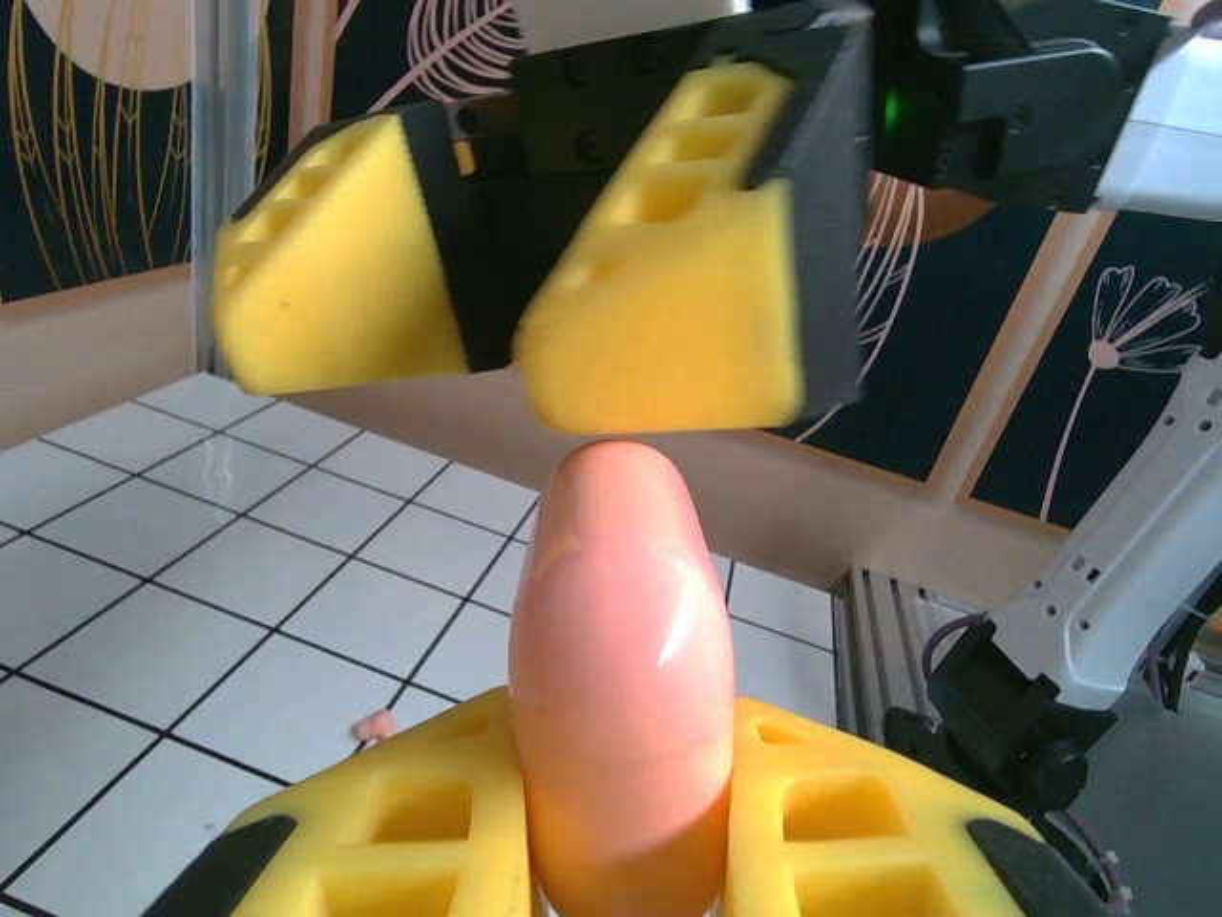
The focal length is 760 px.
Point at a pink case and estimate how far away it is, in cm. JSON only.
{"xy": [621, 631], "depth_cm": 6.5}
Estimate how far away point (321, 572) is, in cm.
57.8
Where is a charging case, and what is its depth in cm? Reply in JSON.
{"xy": [621, 669], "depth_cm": 6.4}
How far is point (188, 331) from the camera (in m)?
0.805
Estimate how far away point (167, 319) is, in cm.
76.8
